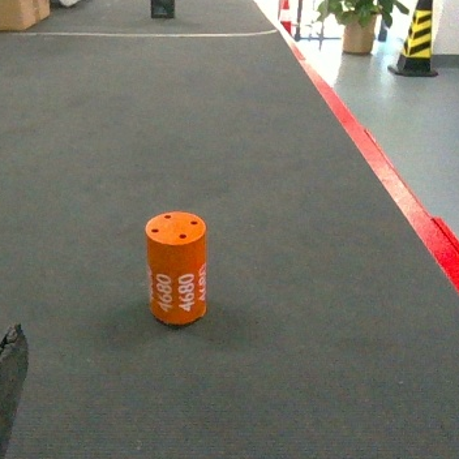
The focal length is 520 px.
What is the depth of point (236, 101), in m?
0.92
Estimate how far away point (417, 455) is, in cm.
30.5
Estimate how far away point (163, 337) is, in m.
0.39
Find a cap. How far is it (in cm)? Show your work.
Position in the image: (176, 267)
Opposite edges: (176, 211), (176, 325)
Span in the image = 325 - 211 = 114 px
Physical span ≈ 8.7 cm
Depth = focal length * physical span / span in the image = 520 * 8.7 / 114 = 39.7 cm
